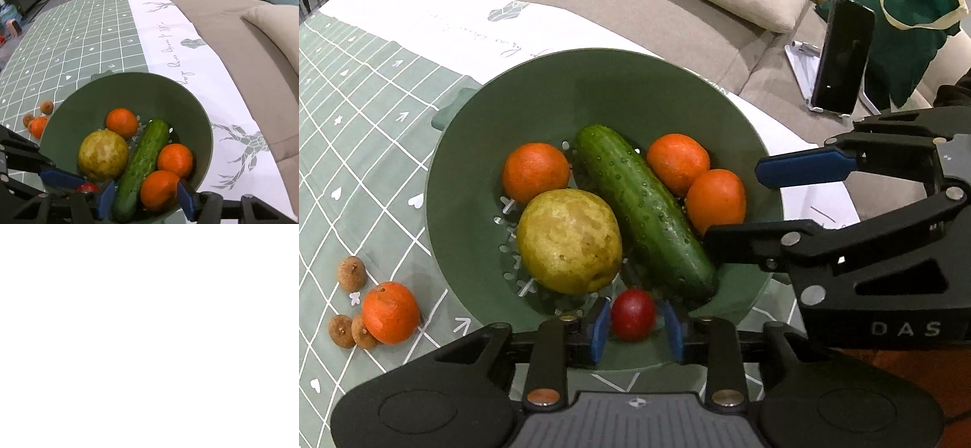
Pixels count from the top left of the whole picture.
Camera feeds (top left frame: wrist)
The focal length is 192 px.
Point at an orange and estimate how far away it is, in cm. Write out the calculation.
Position in the image: (159, 190)
Opposite edges: (155, 212), (162, 169)
Apparent size = √((162 - 155)² + (212 - 169)²) = 44 px
Real size ≈ 4.2 cm
Depth = focal length · real size / apparent size = 192 · 4.2 / 44 = 18.3 cm
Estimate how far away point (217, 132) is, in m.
0.28
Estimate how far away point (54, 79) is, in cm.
39.1
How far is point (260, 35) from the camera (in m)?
0.40
